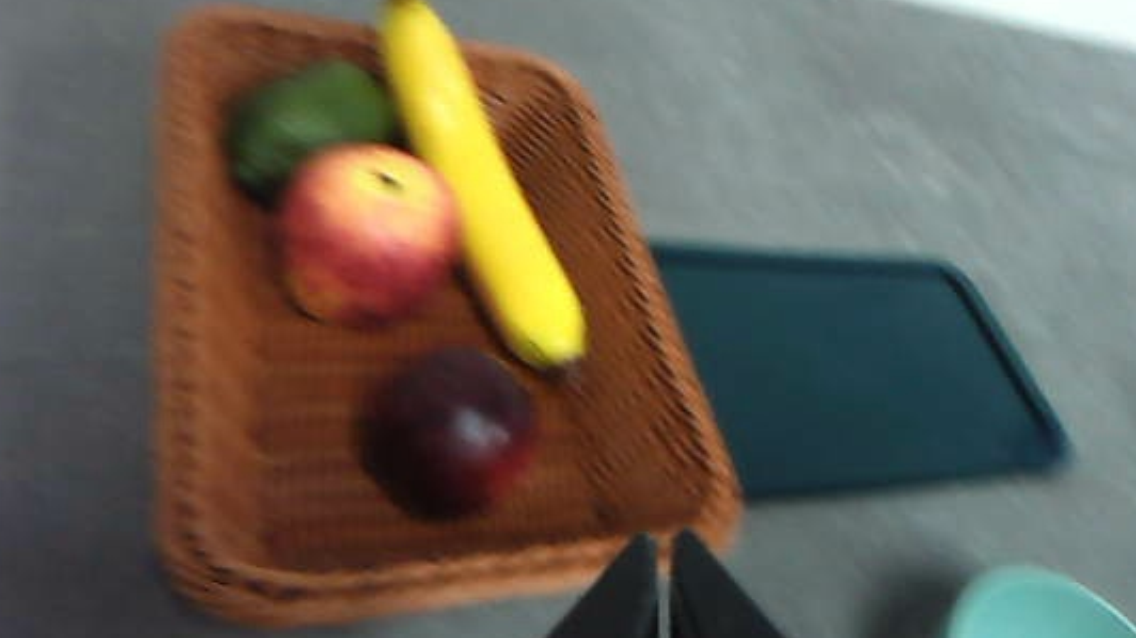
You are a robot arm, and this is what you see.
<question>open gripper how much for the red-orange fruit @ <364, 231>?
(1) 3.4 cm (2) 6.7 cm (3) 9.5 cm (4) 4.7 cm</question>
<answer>(2) 6.7 cm</answer>
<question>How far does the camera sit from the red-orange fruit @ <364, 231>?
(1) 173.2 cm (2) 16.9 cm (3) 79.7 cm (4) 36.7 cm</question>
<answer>(4) 36.7 cm</answer>
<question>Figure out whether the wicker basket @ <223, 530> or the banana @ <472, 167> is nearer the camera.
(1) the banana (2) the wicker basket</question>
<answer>(2) the wicker basket</answer>
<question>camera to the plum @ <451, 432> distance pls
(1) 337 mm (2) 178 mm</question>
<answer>(1) 337 mm</answer>
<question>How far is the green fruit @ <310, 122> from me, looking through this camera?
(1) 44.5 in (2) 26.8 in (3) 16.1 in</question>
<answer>(3) 16.1 in</answer>
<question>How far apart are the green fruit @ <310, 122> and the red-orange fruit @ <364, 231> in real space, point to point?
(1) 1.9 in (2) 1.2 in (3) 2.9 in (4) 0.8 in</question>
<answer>(3) 2.9 in</answer>
